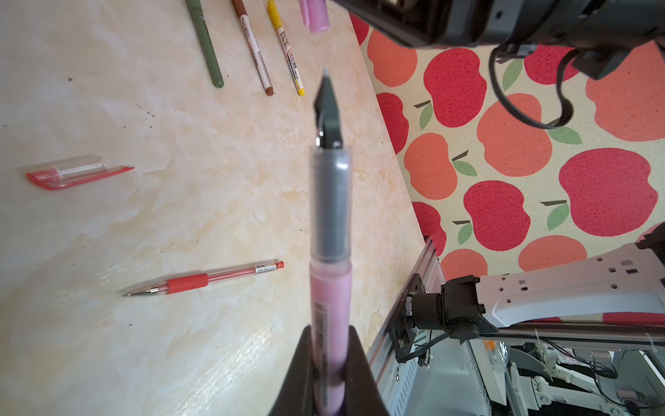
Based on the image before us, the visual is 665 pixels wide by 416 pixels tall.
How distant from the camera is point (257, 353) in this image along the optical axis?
224 mm

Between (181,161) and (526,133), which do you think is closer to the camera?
(181,161)

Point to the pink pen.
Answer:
(331, 288)

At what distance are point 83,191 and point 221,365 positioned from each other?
0.161 m

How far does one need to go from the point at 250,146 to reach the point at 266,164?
26 millimetres

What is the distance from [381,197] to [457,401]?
50.8 cm

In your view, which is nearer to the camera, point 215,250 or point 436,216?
point 215,250

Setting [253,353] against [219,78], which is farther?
[219,78]

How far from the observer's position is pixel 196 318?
192 mm

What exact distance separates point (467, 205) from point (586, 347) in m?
0.411

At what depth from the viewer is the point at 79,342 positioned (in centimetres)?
14.2

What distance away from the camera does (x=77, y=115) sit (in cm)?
16.6

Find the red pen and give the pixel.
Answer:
(201, 281)

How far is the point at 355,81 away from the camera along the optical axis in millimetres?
580

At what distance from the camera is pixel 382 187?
1.798 ft

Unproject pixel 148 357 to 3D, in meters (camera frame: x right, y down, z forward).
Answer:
(-0.126, 0.102, 0.164)

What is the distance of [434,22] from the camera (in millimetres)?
126

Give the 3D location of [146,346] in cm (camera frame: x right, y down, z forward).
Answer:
(-12.8, 9.5, 16.4)

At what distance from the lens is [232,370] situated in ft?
0.664
